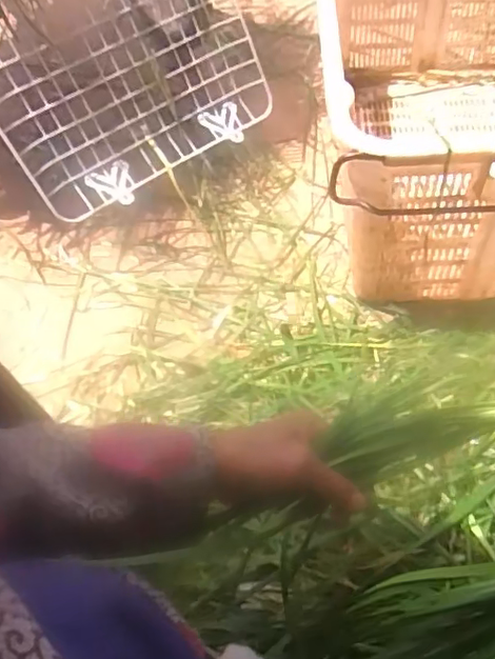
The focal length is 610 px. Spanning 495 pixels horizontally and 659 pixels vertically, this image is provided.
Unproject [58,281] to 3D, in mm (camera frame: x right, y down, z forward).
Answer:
(-328, -81, 1127)

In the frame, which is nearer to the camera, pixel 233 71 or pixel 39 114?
pixel 39 114

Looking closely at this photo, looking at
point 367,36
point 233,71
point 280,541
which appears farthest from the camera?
point 367,36

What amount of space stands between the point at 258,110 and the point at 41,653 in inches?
41.23

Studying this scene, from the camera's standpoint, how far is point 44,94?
98.0cm

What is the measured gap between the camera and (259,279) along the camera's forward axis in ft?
3.556

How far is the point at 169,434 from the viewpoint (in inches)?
17.35

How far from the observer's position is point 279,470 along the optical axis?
1.416ft

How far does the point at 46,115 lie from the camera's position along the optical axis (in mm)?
989

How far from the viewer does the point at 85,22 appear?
0.994m

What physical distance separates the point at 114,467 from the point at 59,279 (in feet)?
2.514

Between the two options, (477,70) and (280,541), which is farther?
(477,70)

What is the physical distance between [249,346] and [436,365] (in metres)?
0.304

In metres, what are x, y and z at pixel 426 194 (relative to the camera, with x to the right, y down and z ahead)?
(0.233, -0.174, 0.777)

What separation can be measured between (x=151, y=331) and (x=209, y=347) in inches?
4.26

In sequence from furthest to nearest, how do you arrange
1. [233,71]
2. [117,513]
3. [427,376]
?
[233,71] → [427,376] → [117,513]

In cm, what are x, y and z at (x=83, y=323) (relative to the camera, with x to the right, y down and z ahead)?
(-27.0, -0.6, 106.7)

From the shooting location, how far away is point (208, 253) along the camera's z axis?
44.51 inches

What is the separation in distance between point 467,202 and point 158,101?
0.557m

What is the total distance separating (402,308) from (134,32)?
2.040 ft

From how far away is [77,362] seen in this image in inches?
40.21

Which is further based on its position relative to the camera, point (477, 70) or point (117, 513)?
point (477, 70)

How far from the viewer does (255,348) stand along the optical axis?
0.989 metres
